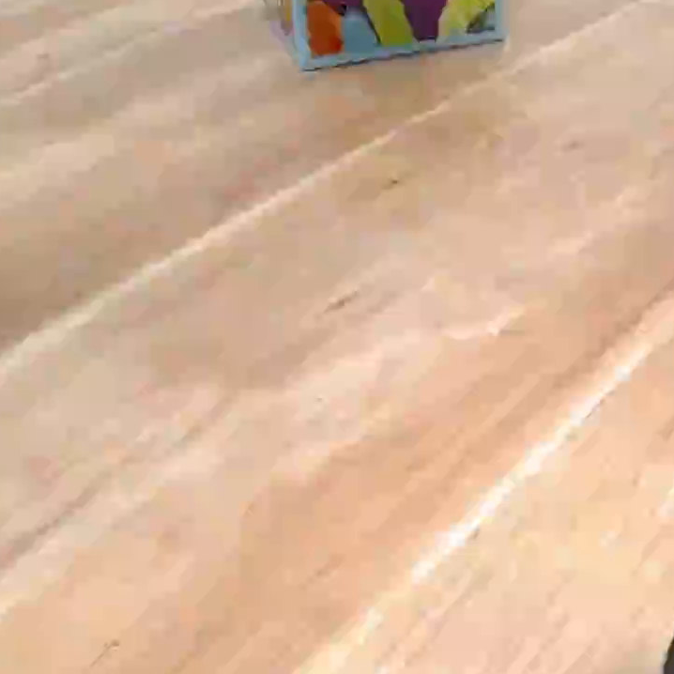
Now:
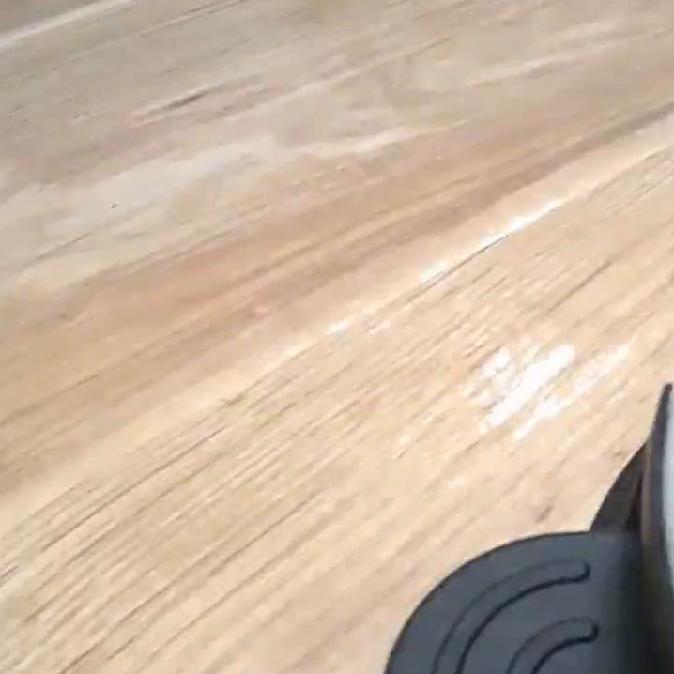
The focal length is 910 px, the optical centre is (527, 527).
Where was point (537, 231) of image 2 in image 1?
[642, 373]
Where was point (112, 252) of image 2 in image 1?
[338, 438]
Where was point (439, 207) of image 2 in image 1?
[565, 366]
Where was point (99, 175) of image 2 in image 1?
[299, 376]
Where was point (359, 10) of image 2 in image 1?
[440, 208]
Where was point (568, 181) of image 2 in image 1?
[650, 330]
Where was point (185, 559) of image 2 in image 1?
[488, 651]
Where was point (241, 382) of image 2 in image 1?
[476, 521]
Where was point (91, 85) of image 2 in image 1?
[255, 301]
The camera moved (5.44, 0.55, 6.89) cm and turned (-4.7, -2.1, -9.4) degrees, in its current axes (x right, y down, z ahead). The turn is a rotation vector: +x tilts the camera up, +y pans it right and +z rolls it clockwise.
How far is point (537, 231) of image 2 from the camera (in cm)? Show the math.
Match in image 1: (642, 373)
Lens distortion: small
Corrected for the turn = (642, 373) rotated by (4.7, 2.1, 9.4) degrees = (709, 318)
Disparity in x = 709 − 537 = 172 px
Pixels from centre = 709 − 527 = 182 px
Depth = (focal length × move right − pixels from centre × move ahead) ÷ disparity = (910 × 5.44 − 182 × 6.89) ÷ 172 = (4950.4 − 1253.98) ÷ 172 = 3696.42 ÷ 172 = 21.5 cm
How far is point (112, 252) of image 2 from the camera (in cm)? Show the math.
Match in image 1: (338, 438)
Lens distortion: too large to triangulate
Depth by eye ≈ 20.0 cm
